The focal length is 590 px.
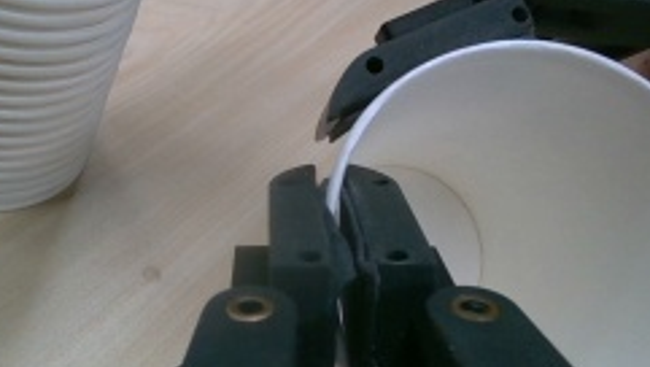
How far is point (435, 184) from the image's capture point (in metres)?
0.170

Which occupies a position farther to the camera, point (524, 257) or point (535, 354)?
point (524, 257)

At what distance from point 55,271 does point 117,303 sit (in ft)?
0.072

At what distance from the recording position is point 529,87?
102 mm

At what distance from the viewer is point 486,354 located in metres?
0.063

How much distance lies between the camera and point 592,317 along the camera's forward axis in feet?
0.400

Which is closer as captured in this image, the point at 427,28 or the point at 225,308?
the point at 225,308

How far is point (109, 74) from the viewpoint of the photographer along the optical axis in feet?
0.562

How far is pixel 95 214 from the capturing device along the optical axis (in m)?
0.198

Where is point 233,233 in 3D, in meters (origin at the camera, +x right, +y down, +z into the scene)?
(-0.036, 0.019, 0.225)

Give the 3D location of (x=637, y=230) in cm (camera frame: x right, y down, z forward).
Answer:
(5.6, 0.8, 11.0)

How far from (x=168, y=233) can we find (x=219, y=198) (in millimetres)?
30

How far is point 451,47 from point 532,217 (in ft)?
0.203

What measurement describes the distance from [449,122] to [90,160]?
143 mm

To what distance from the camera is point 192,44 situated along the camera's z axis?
287 millimetres

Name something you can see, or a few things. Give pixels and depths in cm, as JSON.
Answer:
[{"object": "single white paper cup", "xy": [575, 219], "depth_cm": 13.1}]

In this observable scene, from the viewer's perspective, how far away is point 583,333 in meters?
0.122

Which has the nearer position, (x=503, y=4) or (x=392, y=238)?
(x=392, y=238)
